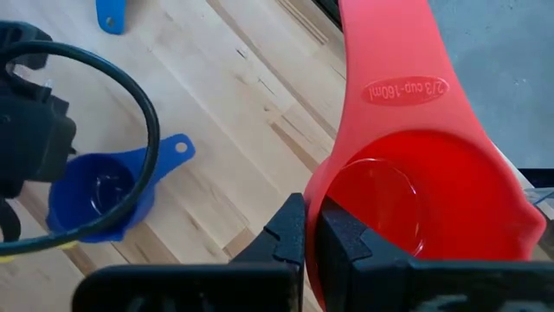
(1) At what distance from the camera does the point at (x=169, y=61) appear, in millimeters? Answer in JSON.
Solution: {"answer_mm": 327}
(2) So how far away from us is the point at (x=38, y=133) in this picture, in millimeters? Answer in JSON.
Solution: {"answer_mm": 170}
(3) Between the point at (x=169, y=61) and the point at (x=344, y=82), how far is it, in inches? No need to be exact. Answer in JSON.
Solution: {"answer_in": 8}
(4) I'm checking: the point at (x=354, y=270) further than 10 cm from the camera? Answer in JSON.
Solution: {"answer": false}
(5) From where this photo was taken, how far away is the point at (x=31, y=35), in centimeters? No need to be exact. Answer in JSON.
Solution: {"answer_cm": 21}
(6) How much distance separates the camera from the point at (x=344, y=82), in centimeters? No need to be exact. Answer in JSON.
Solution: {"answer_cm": 33}
